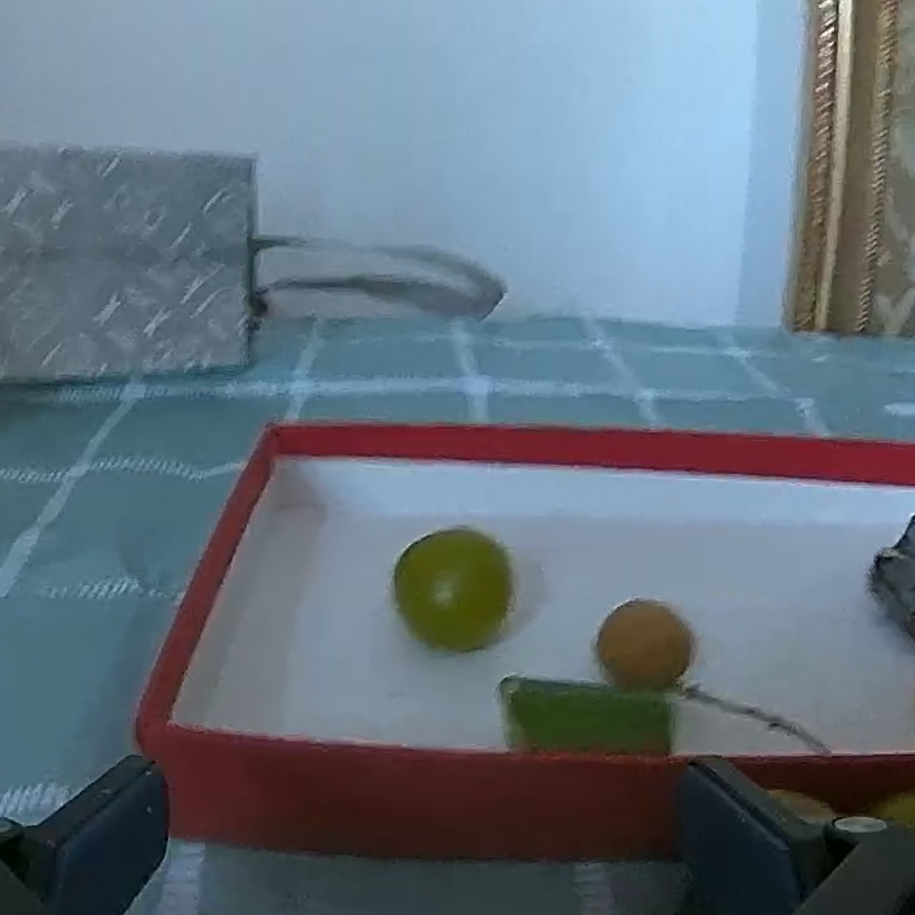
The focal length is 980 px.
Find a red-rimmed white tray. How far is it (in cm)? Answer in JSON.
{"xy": [315, 755], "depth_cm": 19.6}
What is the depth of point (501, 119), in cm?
76.0
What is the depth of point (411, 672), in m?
0.28
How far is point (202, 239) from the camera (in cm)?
49.9
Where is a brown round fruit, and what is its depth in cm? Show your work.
Location: (648, 649)
Edges: (610, 613), (678, 682)
Apparent size = sqrt((678 - 610)^2 + (682 - 613)^2) = 97 px
Physical size ≈ 2.7 cm
Distance = focal length * physical size / apparent size = 980 * 2.7 / 97 = 27.3 cm
